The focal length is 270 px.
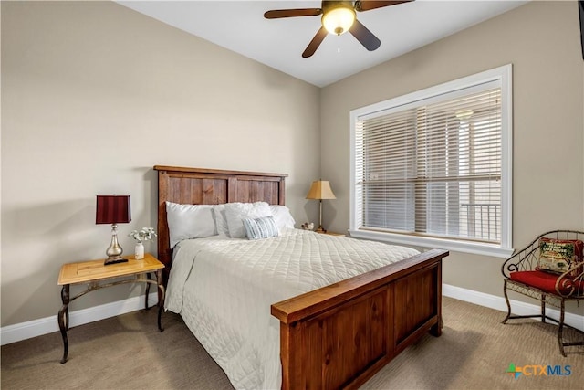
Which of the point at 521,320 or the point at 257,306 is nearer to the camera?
the point at 257,306

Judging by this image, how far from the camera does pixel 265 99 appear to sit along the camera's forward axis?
3.80 m

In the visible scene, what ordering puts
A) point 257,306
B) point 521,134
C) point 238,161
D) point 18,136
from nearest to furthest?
point 257,306
point 18,136
point 521,134
point 238,161

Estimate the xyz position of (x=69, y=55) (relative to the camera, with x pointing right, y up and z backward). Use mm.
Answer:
(-1977, 1242, -2361)

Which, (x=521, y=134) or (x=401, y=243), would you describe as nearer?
(x=521, y=134)

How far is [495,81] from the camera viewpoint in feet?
9.08

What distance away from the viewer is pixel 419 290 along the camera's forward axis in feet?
6.67

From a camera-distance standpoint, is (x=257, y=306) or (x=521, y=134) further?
(x=521, y=134)

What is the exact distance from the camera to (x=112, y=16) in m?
2.57

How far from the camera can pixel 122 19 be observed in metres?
2.63

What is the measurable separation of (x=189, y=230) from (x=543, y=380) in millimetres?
2946

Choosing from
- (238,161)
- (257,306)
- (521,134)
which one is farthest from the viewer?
(238,161)

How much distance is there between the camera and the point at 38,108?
7.30 feet

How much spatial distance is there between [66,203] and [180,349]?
1.61 metres

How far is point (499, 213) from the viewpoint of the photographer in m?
2.79

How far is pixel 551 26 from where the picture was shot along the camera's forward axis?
2406 millimetres

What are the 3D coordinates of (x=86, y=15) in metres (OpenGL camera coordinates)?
(-1.89, 1.64, -2.43)

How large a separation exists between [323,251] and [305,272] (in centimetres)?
57

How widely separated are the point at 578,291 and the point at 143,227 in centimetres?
377

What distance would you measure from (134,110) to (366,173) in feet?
10.2

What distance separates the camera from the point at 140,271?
216 centimetres

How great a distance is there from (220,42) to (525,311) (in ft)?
14.3

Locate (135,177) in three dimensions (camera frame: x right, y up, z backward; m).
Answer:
(-1.59, 0.18, -2.70)
